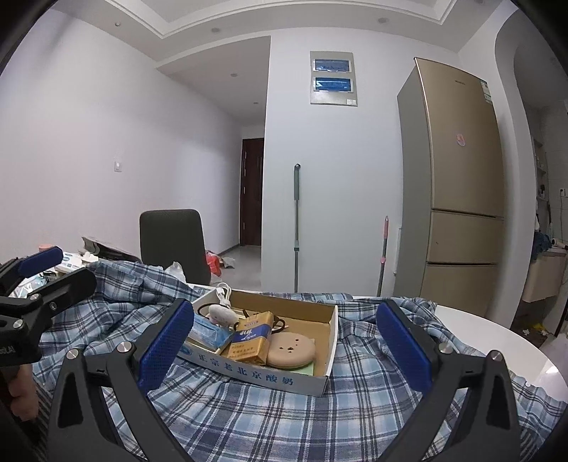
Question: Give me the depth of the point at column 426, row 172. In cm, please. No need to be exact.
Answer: 87

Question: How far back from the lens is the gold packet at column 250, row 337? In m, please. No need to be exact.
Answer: 0.27

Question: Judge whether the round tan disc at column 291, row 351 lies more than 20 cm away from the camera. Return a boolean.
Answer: true

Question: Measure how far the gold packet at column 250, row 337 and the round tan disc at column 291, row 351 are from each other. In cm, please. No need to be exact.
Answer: 6

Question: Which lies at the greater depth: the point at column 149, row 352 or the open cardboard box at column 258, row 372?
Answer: open cardboard box at column 258, row 372

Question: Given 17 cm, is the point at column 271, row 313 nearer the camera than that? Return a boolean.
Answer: false

